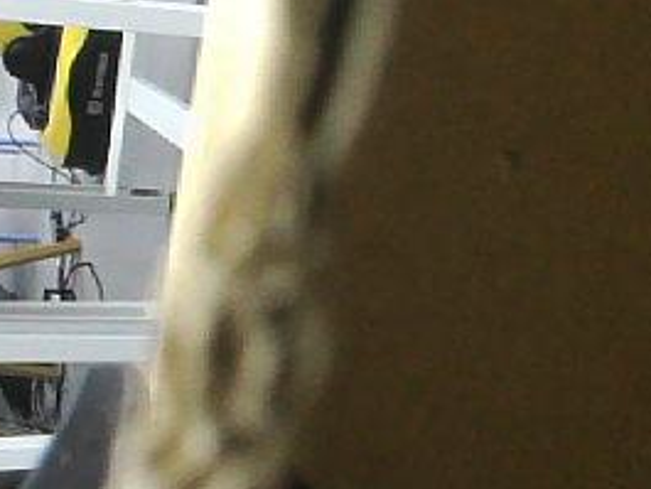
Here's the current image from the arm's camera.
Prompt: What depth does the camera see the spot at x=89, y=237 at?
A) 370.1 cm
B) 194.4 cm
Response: A) 370.1 cm

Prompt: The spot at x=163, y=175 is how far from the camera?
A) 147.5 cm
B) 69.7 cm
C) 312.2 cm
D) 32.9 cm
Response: C) 312.2 cm

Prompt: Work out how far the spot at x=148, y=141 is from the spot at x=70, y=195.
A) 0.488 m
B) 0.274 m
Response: B) 0.274 m

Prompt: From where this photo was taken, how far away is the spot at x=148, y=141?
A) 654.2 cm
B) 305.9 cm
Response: B) 305.9 cm

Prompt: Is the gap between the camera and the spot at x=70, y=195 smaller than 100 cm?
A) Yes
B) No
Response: B) No

